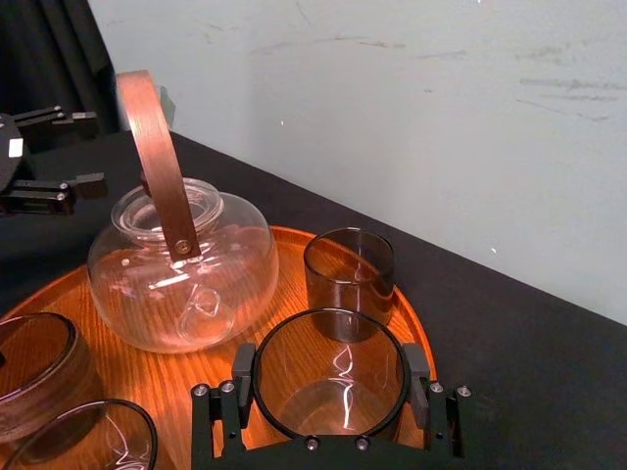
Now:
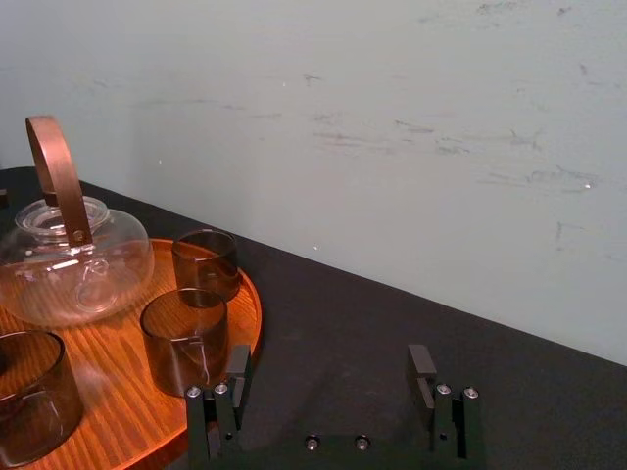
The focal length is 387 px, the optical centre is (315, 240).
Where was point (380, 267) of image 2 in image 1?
[611, 296]
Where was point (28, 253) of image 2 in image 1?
[126, 263]
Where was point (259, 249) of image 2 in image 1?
[409, 244]
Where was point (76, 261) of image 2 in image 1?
[182, 277]
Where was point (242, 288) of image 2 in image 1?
[397, 313]
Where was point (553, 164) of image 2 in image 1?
out of view
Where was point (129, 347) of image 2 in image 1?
hidden
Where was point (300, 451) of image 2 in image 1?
on the gripper
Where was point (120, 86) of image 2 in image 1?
[239, 28]
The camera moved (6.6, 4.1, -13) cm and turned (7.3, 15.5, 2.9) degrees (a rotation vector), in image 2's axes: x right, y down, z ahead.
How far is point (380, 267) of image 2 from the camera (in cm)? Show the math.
In image 1: (611, 296)
Lens distortion: small
Without the rotation = (611, 296) rotated by (-7.3, -15.5, -2.9) degrees = (478, 325)
Parallax in x = 478 - 380 = 98 px
Pixels from centre = 478 - 315 = 163 px
Depth = (focal length × move right - pixels from centre × move ahead) / parallax = (387 × 6.6 - 163 × (-13)) / 98 = (2554.2 - (-2119)) / 98 = 4673.2 / 98 = 47.7 cm
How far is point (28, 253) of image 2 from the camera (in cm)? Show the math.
In image 1: (126, 263)
Lens distortion: small
Without the rotation = (126, 263) rotated by (-7.3, -15.5, -2.9) degrees = (-30, 338)
Parallax in y = 338 - 253 = 85 px
Pixels from centre = 338 - 240 = 98 px
Depth = (focal length × move down - pixels from centre × move ahead) / parallax = (387 × 4.1 - 98 × (-13)) / 85 = (1586.7 - (-1274)) / 85 = 2860.7 / 85 = 33.7 cm
